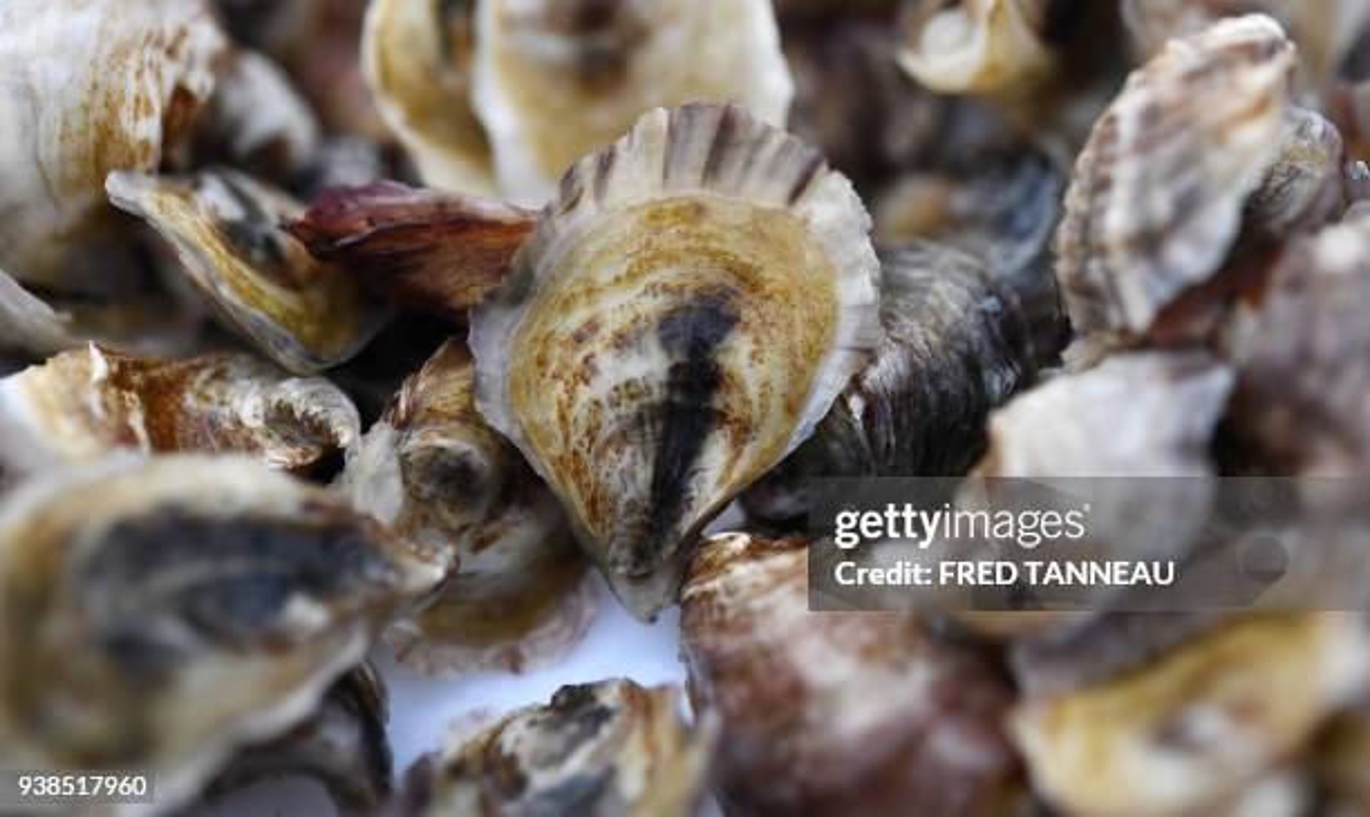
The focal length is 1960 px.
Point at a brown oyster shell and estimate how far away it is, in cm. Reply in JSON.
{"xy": [677, 330], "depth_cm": 13.4}
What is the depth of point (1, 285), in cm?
14.1
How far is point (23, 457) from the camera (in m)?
0.12
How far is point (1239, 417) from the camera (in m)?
0.12
